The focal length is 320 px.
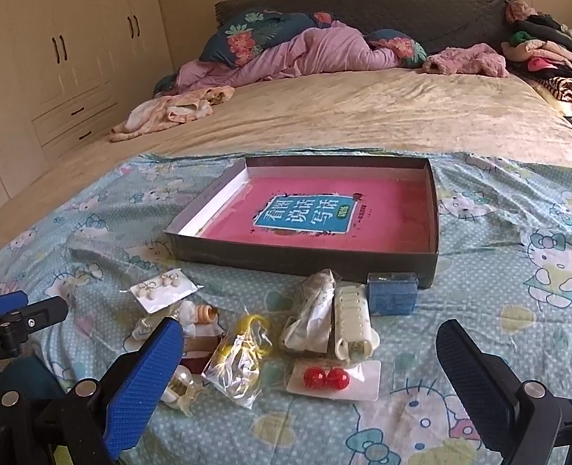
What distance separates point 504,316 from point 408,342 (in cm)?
9.3

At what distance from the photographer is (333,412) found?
201 mm

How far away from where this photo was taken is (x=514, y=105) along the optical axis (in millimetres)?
721

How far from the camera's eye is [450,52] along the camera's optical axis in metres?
1.198

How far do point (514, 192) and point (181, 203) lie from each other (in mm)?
507

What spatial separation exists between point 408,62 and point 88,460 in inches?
66.74

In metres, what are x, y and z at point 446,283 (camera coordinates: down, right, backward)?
(0.049, 0.152, -0.269)

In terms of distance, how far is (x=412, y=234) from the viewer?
335mm

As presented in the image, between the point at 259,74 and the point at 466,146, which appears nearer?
the point at 466,146

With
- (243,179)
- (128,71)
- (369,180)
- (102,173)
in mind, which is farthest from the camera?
(128,71)

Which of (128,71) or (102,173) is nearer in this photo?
(102,173)

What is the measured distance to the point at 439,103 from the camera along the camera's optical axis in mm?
768

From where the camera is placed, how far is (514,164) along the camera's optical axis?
0.431 metres

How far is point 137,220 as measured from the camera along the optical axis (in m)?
0.489

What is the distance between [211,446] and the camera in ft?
0.637

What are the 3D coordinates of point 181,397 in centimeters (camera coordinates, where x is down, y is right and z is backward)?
(12.9, -8.5, -21.5)

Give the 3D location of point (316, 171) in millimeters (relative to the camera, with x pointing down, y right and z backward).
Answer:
(-96, 47, -489)

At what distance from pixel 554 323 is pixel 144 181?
0.717m

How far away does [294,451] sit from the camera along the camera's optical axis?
0.183 metres

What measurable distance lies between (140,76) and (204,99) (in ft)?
5.724

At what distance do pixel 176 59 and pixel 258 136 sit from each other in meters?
2.613

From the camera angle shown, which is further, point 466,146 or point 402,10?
point 402,10

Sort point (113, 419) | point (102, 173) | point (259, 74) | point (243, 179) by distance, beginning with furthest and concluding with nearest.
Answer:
1. point (259, 74)
2. point (102, 173)
3. point (243, 179)
4. point (113, 419)
